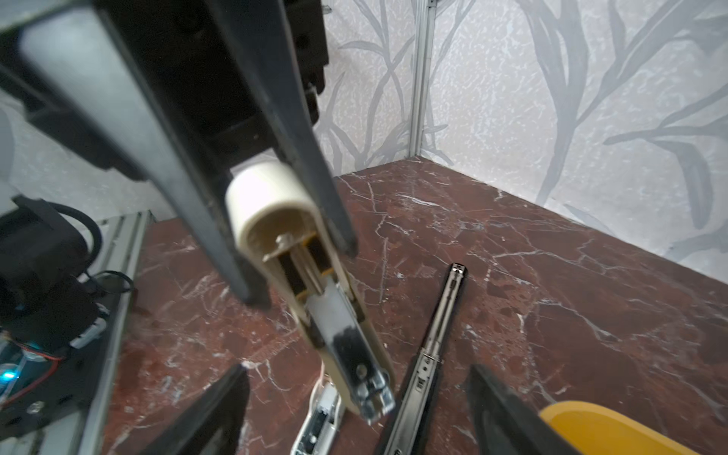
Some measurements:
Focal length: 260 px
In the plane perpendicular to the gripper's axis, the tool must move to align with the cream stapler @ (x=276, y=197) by 17mm left and 67mm up.
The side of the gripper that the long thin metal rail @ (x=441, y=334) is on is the right.
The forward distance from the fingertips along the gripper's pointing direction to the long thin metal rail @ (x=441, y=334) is 130mm.
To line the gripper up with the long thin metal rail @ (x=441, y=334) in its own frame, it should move 93mm right and 125mm down.
